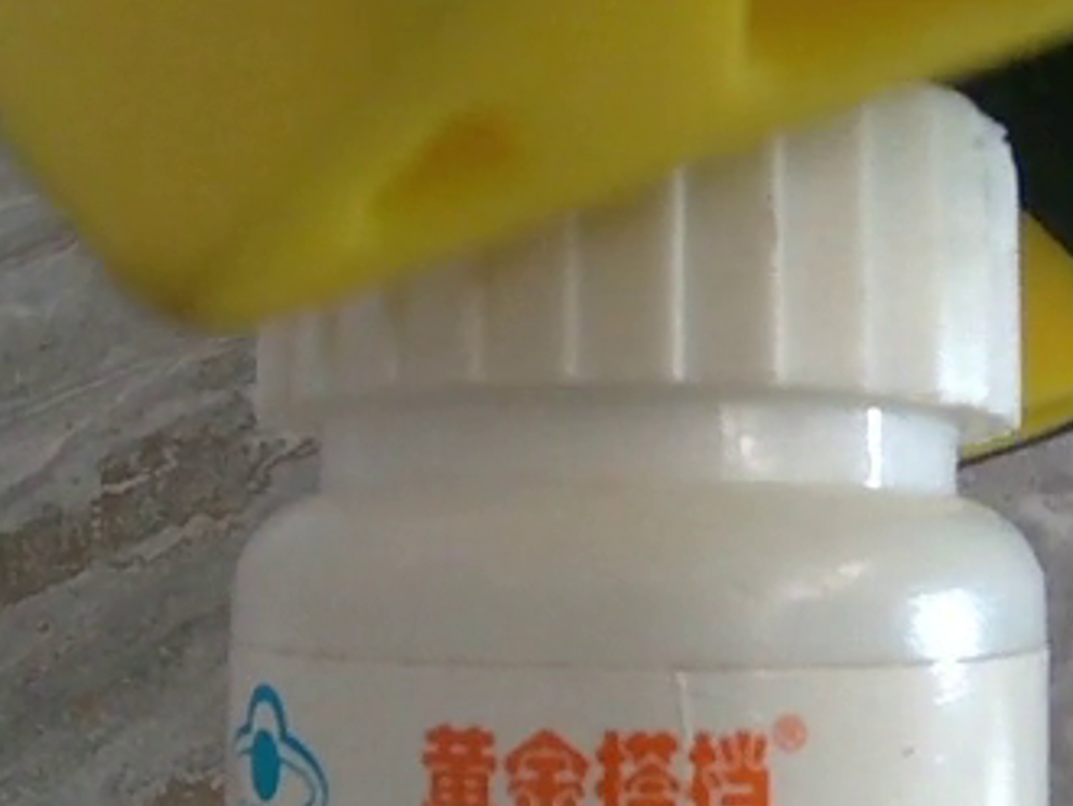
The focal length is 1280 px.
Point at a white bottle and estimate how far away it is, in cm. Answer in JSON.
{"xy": [638, 654], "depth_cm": 5.1}
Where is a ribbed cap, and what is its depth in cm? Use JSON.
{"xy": [834, 258], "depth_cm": 5.4}
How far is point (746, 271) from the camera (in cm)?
5.3
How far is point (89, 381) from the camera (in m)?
0.400
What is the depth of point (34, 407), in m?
0.391
